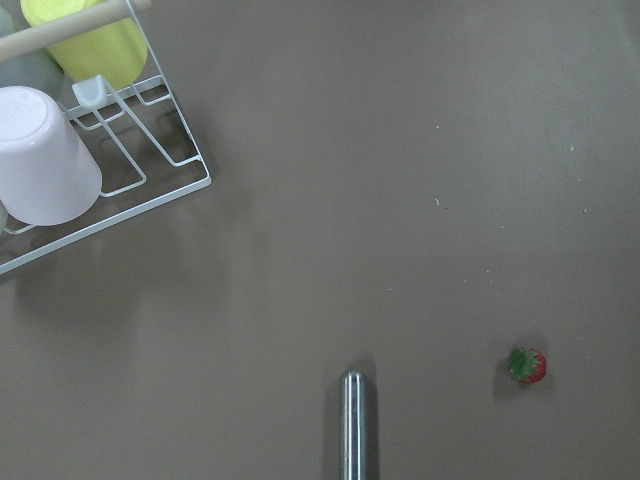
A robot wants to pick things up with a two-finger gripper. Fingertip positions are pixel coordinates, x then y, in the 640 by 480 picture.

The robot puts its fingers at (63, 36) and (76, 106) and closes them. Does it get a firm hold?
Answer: No

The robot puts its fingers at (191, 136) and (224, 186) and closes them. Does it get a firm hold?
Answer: No

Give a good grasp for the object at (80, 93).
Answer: [[80, 116], [130, 97]]

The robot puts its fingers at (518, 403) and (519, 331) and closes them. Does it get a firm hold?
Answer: Yes

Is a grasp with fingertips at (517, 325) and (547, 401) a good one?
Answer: Yes

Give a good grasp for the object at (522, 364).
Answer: [[497, 365], [547, 368]]

